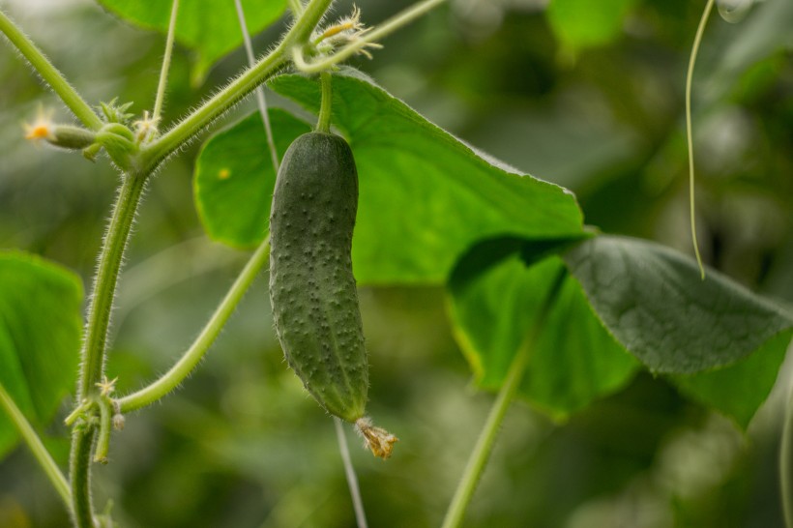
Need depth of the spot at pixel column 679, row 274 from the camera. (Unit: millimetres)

approximately 529 mm

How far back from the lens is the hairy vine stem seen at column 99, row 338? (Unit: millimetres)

approximately 440 mm

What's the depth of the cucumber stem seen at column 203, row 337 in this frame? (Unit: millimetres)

approximately 473 mm

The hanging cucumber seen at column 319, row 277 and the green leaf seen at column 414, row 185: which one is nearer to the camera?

the hanging cucumber

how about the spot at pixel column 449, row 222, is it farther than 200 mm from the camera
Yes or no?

yes

